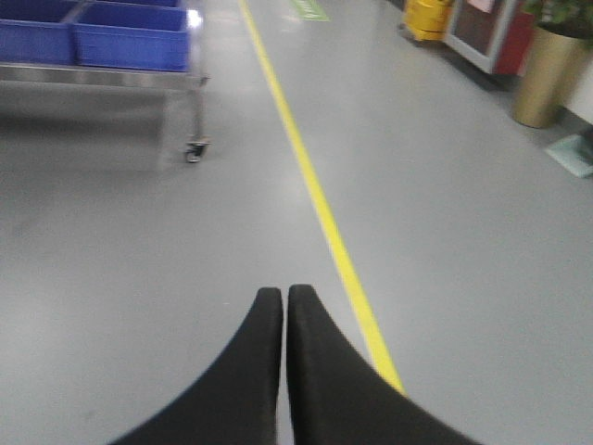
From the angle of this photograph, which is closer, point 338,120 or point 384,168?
point 384,168

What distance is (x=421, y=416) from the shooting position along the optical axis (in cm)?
6.4

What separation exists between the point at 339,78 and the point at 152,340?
227.1 cm

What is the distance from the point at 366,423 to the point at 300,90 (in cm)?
286.2

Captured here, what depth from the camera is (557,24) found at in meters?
2.57

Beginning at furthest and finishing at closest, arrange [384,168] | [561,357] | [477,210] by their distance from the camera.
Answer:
[384,168] → [477,210] → [561,357]

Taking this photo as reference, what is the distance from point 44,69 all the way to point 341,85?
1783 millimetres

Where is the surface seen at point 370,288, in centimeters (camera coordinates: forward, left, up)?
(151.0, -27.9, -28.5)

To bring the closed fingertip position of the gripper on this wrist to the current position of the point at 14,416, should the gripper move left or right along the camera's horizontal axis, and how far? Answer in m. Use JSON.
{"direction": "left", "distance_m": 0.628}

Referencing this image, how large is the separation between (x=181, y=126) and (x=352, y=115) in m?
0.97

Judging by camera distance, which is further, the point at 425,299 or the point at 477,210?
the point at 477,210

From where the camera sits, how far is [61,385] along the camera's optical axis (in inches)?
44.80

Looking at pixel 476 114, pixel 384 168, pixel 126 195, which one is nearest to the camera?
pixel 126 195

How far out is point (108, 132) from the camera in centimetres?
217.4

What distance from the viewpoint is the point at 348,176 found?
2065 mm

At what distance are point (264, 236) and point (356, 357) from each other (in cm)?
159.3

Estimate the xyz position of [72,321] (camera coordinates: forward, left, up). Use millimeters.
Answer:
(1293, 597, -333)

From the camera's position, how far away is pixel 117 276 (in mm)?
1441

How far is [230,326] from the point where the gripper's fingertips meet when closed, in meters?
1.26

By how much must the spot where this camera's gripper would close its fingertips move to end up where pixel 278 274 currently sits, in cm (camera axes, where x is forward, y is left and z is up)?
(139.9, 2.4, -21.1)

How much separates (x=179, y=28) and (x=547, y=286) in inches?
69.97

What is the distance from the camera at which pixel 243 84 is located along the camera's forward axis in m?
2.81

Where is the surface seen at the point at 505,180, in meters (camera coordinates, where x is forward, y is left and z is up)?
(2.185, -1.043, 0.105)

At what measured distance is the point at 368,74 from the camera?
124.82 inches

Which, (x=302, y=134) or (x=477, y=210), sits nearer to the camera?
(x=477, y=210)

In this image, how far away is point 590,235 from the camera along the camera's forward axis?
74.24 inches

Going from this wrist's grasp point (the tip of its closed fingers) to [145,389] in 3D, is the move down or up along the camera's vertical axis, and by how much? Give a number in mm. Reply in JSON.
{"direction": "down", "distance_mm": 437}
